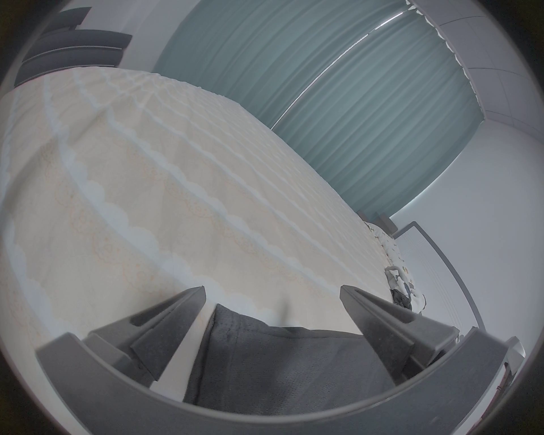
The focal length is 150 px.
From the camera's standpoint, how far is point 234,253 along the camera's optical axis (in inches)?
5.08

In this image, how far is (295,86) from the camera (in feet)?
3.379

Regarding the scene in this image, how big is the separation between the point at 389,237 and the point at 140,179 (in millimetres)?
1687

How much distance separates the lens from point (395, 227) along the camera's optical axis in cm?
136.8

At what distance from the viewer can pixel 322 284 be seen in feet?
0.624

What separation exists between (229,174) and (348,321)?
11.09 inches

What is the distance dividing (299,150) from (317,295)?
1.417 metres

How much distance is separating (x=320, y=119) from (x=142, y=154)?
4.798 ft

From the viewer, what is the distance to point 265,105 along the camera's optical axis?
115.8 centimetres

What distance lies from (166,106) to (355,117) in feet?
4.927

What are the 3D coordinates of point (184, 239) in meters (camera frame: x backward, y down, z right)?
(-0.104, 0.017, -0.068)

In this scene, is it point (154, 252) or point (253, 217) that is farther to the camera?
point (253, 217)

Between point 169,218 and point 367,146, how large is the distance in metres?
1.666

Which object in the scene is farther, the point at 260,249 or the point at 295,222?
the point at 295,222

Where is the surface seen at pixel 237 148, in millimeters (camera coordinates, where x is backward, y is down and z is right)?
(-291, -148, -74)

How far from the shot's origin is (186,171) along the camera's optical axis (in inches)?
5.83

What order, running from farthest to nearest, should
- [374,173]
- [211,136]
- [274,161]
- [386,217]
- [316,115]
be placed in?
[386,217] > [374,173] > [316,115] > [274,161] > [211,136]

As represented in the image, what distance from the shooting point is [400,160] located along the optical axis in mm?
1179

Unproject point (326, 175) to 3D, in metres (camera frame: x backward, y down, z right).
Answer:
(-1.434, -0.441, 0.565)

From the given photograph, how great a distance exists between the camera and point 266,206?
0.222 m

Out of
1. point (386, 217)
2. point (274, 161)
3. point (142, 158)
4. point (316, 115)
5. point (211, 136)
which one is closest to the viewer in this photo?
point (142, 158)

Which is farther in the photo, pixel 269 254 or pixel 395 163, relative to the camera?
pixel 395 163

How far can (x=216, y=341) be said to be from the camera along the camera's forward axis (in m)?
0.070
